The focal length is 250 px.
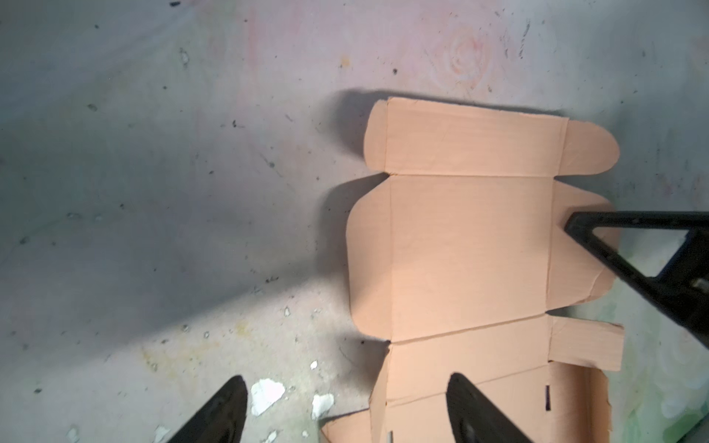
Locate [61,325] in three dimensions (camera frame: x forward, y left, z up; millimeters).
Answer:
(118, 135, -37)

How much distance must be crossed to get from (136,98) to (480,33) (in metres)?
0.215

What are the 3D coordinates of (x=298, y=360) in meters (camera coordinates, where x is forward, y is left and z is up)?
(0.150, 0.028, -0.067)

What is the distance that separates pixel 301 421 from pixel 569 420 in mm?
227

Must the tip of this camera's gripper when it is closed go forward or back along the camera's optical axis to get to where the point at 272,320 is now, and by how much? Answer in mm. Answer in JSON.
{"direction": "forward", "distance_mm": 51}

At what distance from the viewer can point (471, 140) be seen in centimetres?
16.4

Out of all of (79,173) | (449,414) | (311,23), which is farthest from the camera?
(311,23)

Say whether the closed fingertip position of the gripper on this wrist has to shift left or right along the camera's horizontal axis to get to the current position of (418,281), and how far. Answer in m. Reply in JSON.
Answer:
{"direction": "right", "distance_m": 0.049}

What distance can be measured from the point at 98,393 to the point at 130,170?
10.5 centimetres

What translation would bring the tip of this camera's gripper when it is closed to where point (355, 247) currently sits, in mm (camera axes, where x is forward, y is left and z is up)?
(57, -7, 47)

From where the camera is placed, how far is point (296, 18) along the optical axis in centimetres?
14.0

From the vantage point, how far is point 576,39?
0.198 metres

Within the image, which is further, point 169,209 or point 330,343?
point 330,343

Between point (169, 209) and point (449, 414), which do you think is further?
point (169, 209)

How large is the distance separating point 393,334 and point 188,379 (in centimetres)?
12.0

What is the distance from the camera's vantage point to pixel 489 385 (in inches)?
7.38

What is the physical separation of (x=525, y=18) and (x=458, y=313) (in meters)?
0.208

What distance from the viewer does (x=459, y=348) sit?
17.8cm

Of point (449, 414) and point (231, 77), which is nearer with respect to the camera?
point (449, 414)

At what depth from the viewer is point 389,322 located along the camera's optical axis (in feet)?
0.531

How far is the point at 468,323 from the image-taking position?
0.583 feet

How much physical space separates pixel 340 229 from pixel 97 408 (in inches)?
5.91

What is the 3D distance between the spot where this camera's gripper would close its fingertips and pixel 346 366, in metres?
0.069

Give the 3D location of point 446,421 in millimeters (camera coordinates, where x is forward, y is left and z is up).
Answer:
(179, -74, -121)

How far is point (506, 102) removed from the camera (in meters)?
0.182

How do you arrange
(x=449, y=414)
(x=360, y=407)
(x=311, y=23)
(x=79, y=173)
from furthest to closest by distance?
1. (x=360, y=407)
2. (x=311, y=23)
3. (x=79, y=173)
4. (x=449, y=414)

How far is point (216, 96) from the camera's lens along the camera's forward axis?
0.429 ft
